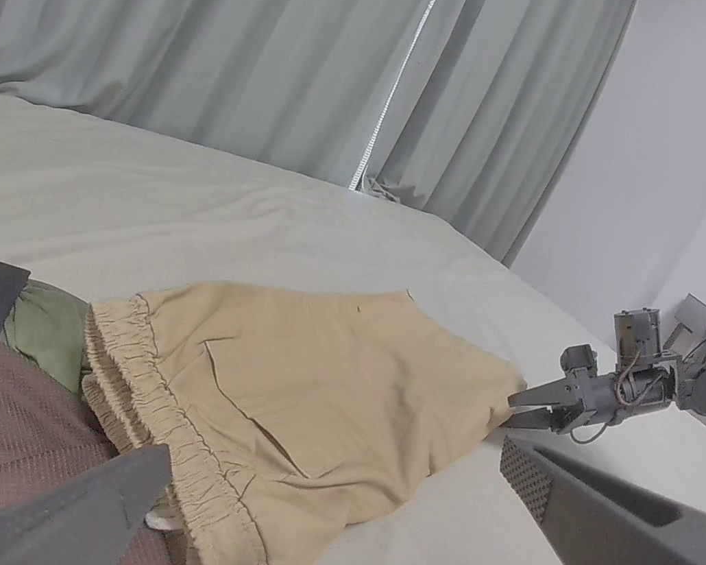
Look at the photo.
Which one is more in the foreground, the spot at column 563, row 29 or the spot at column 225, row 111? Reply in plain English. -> Of the spot at column 563, row 29 and the spot at column 225, row 111, the lower depth value goes to the spot at column 225, row 111.
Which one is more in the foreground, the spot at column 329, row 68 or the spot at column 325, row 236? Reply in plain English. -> Of the spot at column 329, row 68 and the spot at column 325, row 236, the lower depth value goes to the spot at column 325, row 236.
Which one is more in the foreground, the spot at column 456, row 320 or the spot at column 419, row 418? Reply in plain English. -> Of the spot at column 456, row 320 and the spot at column 419, row 418, the lower depth value goes to the spot at column 419, row 418.
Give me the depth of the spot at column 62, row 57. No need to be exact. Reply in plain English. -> The spot at column 62, row 57 has a depth from the camera of 26 inches.
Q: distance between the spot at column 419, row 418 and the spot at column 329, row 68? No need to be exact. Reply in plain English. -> The real-world distance between the spot at column 419, row 418 and the spot at column 329, row 68 is approximately 46 inches.
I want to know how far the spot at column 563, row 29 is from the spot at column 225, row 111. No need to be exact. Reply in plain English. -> The estimated distance from the spot at column 225, row 111 to the spot at column 563, row 29 is 67 inches.
